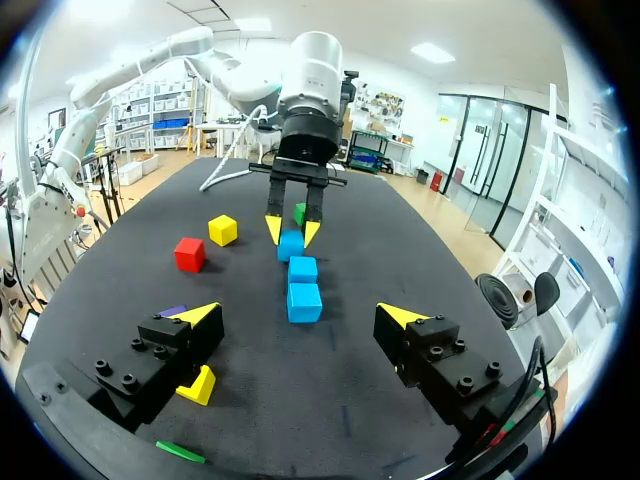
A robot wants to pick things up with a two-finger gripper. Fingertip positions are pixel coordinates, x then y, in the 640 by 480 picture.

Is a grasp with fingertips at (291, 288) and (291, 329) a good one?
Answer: Yes

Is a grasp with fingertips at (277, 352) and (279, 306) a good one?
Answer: No

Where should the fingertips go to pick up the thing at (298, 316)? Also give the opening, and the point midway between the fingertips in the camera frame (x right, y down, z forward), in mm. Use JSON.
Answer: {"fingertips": [[278, 307], [325, 307]], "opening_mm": 51, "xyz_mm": [-4, 80, 213]}

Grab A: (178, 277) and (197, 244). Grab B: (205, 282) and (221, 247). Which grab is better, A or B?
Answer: A

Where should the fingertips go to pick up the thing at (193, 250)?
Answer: [[162, 265], [220, 254]]

